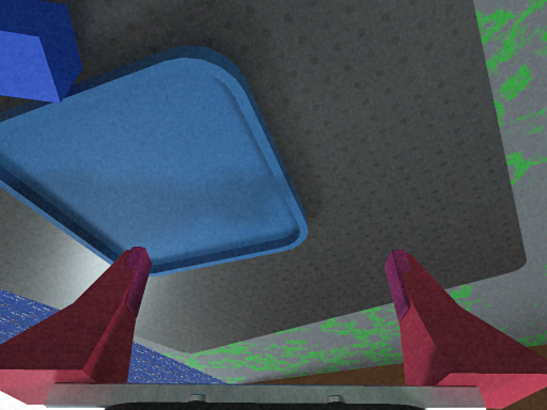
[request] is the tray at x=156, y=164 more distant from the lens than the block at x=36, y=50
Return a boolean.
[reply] True
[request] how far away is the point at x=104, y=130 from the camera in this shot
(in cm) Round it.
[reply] About 17 centimeters.
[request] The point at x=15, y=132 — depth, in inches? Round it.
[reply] About 7 inches.
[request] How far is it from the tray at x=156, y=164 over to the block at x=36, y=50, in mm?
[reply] About 78 millimeters.
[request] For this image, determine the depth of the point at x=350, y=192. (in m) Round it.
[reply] About 0.21 meters.
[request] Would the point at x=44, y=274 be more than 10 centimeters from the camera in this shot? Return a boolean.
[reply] True
